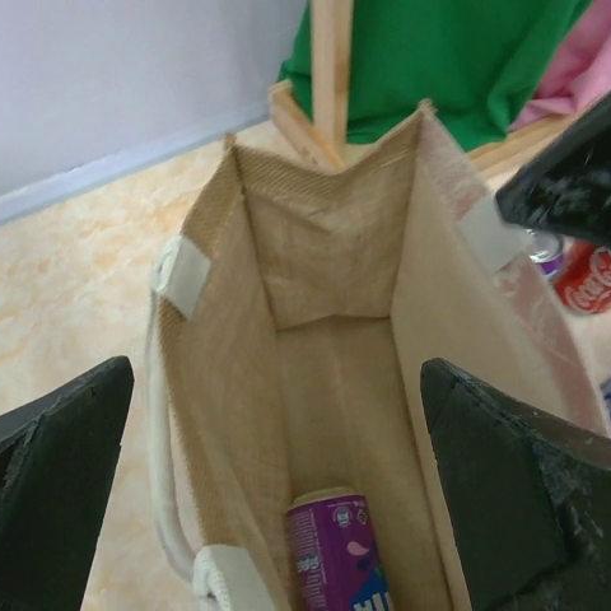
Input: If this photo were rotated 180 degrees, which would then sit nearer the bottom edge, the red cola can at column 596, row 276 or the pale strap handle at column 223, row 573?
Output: the red cola can
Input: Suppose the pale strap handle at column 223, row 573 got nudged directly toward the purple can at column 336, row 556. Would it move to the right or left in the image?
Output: right
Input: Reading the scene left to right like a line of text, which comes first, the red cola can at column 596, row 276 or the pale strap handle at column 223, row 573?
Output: the pale strap handle
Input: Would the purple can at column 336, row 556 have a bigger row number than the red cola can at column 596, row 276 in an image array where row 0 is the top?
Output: yes
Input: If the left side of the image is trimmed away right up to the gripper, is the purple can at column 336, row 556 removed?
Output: no
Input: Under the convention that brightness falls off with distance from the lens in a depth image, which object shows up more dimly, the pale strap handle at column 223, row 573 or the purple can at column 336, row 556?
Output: the purple can
